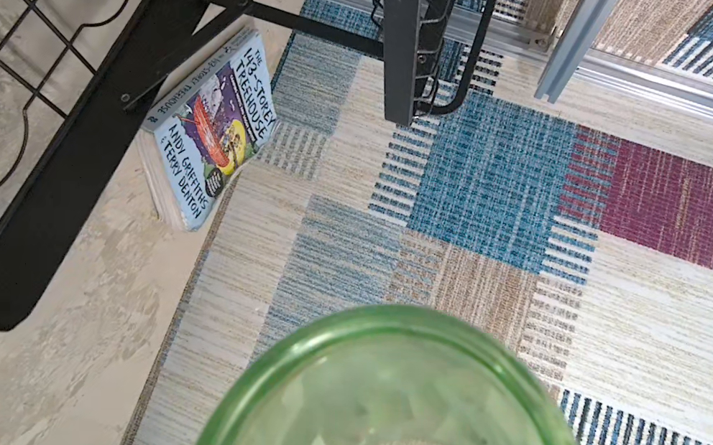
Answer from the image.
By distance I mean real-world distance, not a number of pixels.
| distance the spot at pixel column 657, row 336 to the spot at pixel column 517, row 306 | 0.18 m. |
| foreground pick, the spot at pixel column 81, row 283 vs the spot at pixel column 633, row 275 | The spot at pixel column 81, row 283. |
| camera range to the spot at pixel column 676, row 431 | 0.58 m. |
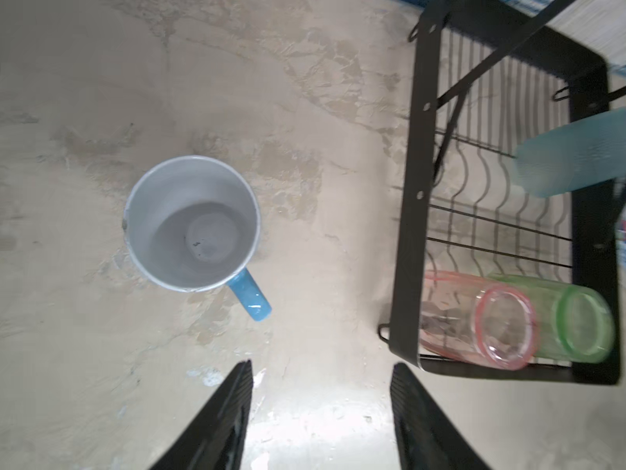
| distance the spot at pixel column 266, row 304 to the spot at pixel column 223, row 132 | 0.19 m. |
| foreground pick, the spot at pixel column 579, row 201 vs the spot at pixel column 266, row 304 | The spot at pixel column 266, row 304. |
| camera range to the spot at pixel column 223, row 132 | 0.29 m. |
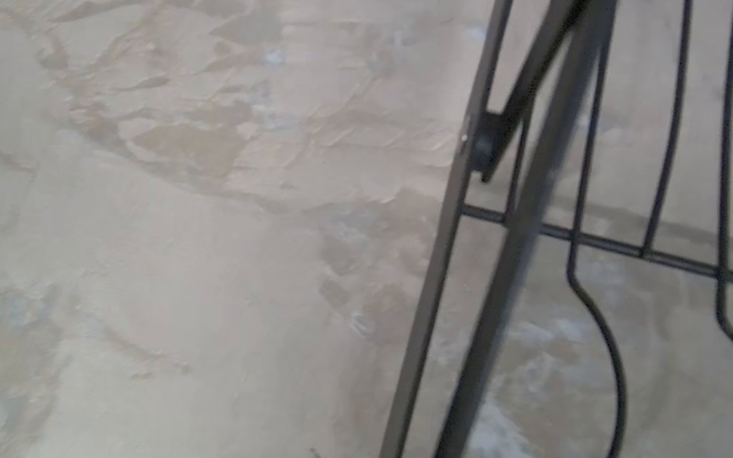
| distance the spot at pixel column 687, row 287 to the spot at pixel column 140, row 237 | 0.18 m. |
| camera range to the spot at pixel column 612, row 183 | 0.16 m. |
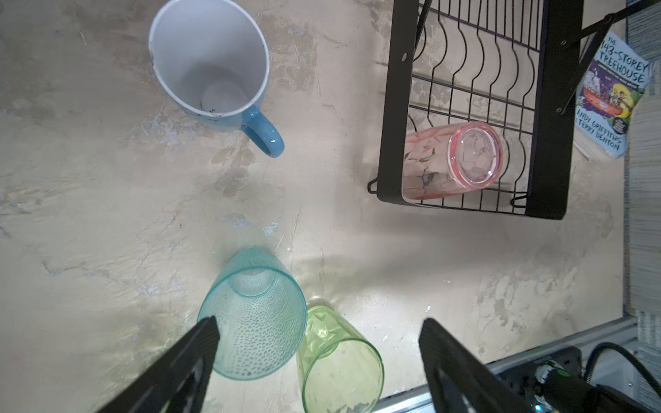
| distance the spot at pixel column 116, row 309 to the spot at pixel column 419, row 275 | 0.38 m. |
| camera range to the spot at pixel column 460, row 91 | 0.35 m. |
